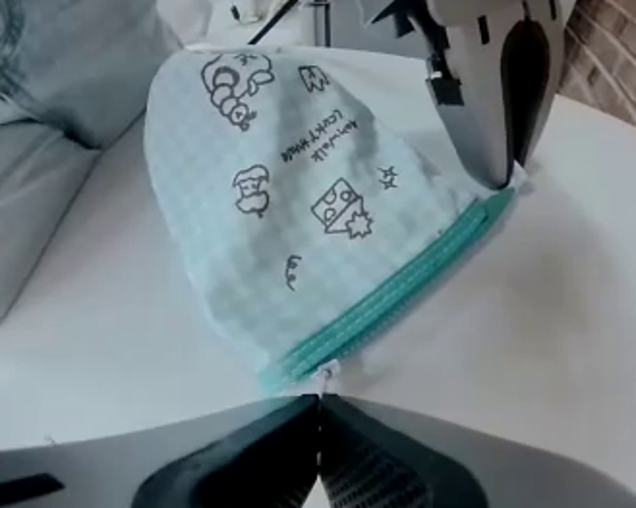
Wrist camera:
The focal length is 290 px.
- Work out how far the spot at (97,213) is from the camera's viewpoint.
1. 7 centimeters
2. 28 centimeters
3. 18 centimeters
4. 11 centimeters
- 3
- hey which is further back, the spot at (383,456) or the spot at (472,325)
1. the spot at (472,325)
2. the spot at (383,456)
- 1
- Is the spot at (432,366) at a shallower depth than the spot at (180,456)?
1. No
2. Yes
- 1
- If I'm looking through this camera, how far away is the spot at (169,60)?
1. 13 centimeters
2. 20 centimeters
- 1
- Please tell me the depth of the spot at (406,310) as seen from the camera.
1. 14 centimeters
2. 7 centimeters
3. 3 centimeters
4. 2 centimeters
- 1
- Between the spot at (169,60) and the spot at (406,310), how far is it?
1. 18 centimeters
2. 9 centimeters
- 1
